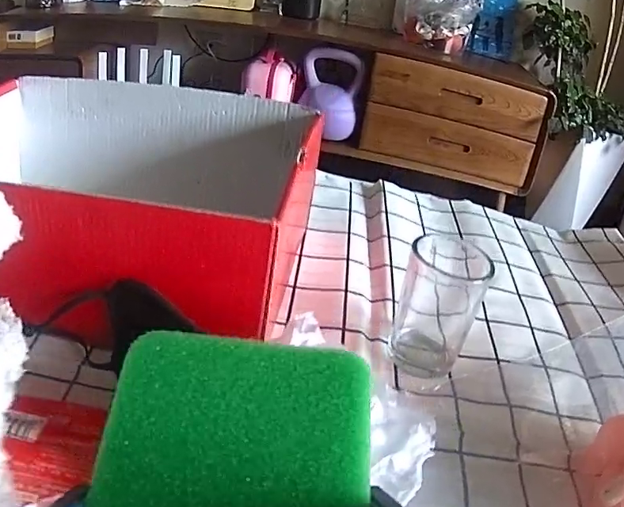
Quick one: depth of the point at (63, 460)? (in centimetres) It's roughly 26.0 centimetres from the lens.
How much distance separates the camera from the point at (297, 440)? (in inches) 5.0 inches, roughly.
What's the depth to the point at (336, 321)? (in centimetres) I'd say 40.6 centimetres.
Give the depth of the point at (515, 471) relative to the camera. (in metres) 0.312 metres or so.
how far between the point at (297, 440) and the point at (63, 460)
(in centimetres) That's roughly 18.9 centimetres.
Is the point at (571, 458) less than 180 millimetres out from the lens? no
